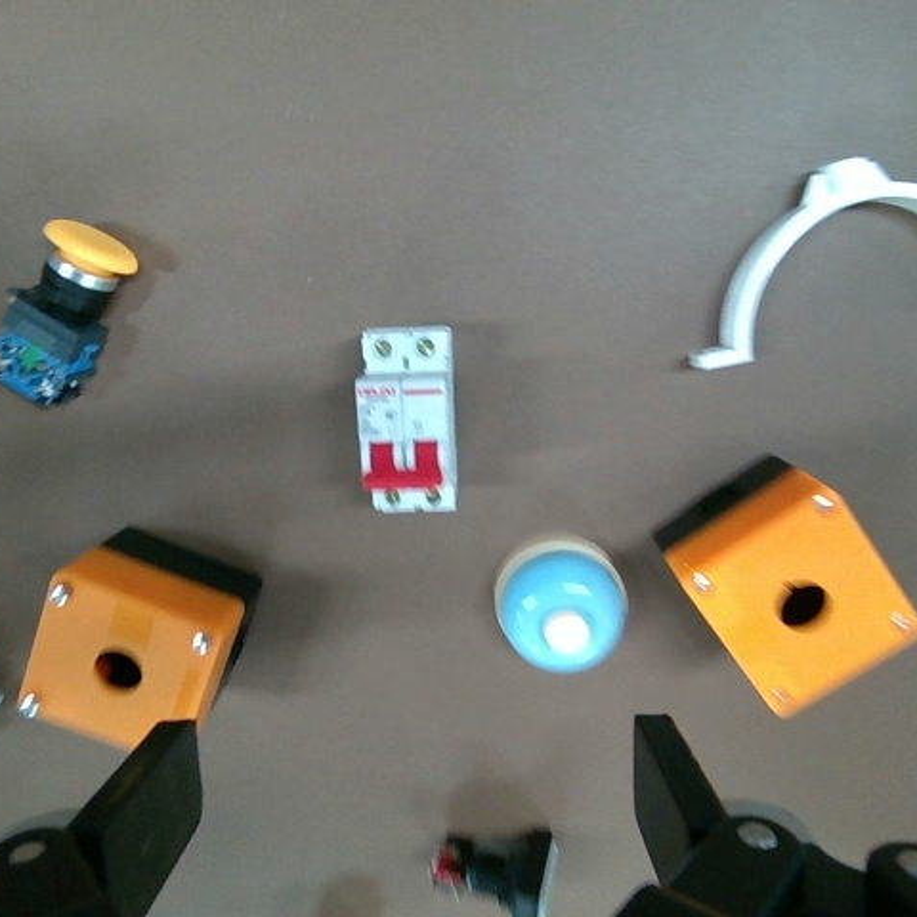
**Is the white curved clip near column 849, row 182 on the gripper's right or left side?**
Right

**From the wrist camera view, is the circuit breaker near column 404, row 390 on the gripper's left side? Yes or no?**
Yes

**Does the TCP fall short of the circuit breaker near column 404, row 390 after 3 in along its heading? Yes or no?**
Yes

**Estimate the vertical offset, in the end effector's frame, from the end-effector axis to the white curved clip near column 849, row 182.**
Up by 0.159 m

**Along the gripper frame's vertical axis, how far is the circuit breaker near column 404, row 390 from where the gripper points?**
Up by 0.072 m

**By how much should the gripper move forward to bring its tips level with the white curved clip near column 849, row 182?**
Around 0.163 m

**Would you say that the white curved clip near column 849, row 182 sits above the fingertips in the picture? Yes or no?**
Yes

